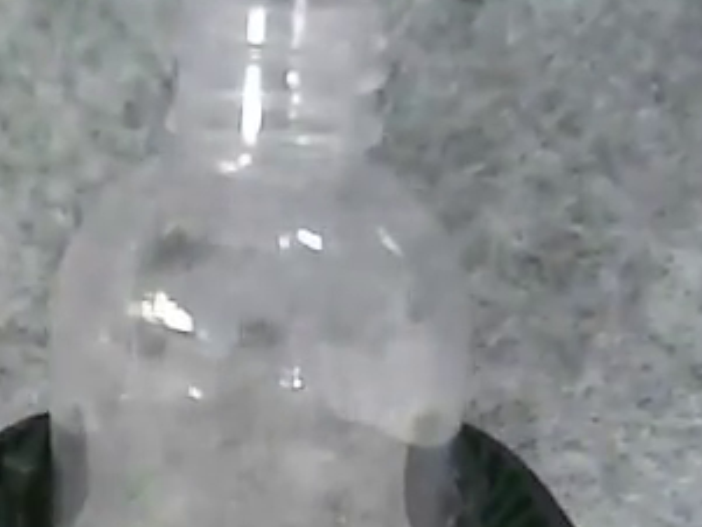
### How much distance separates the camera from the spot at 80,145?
roughly 10.4 centimeters

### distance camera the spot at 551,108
roughly 10.4 centimeters

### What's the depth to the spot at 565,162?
roughly 10.7 centimeters

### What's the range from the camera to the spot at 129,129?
roughly 10.3 centimeters

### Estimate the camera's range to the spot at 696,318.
roughly 11.4 centimeters

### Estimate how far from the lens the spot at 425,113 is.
roughly 10.4 centimeters

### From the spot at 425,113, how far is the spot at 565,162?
roughly 1.5 centimeters

